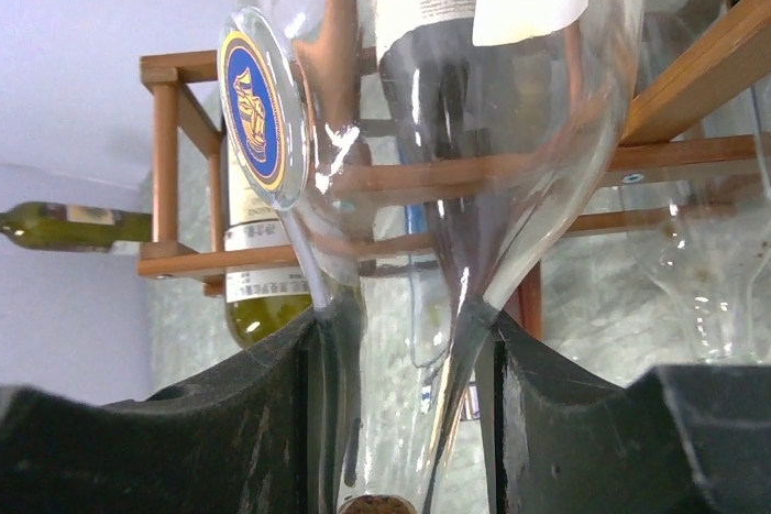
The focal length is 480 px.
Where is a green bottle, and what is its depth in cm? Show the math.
Position in the image: (53, 227)
Opposite edges: (51, 250), (54, 203)
Size in pixels = sqrt((54 - 51)^2 + (250 - 203)^2) = 47 px
Physical size ≈ 7.1 cm
Distance = focal length * physical size / size in pixels = 480 * 7.1 / 47 = 72.5 cm
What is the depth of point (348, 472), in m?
0.11
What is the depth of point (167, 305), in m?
0.81
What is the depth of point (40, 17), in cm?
57.3
